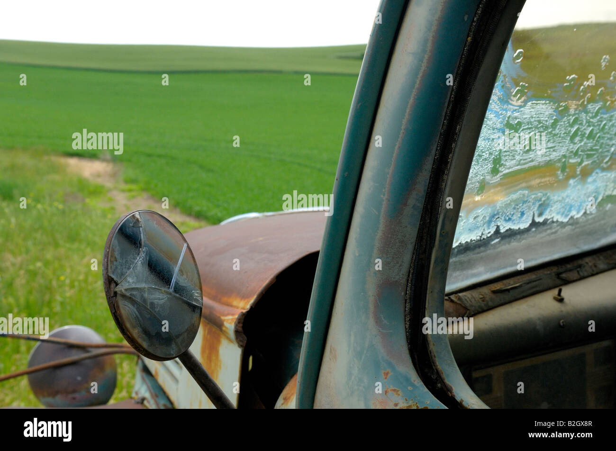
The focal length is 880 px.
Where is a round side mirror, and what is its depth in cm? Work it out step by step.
Pixel: (152, 285)
Edges: (135, 211), (169, 359)
Size in the image = √((169 - 135)² + (359 - 211)²) = 152 px
Actual size ≈ 14.1 cm
Depth = focal length × actual size / size in the image = 880 × 14.1 / 152 = 81.6 cm
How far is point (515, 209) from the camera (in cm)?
94.8
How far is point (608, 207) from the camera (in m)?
1.042
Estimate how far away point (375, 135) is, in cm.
77.0
